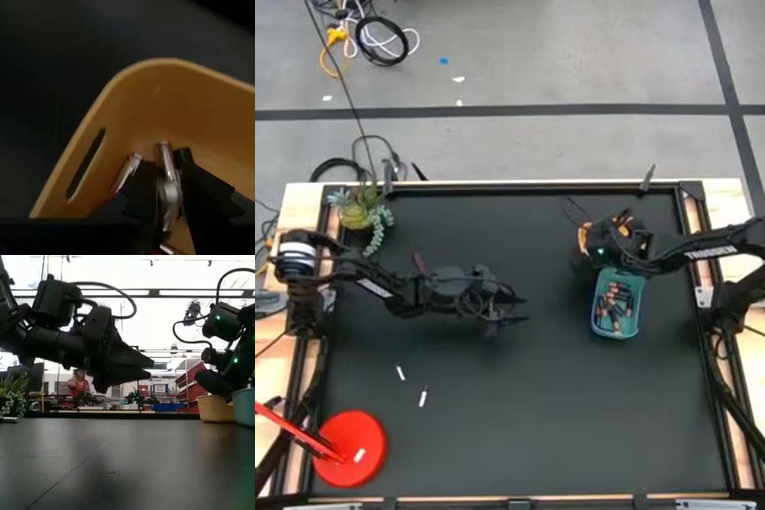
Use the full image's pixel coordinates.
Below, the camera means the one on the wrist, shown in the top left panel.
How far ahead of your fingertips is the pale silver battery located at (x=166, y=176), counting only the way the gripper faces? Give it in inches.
Around 0.3 in to go.

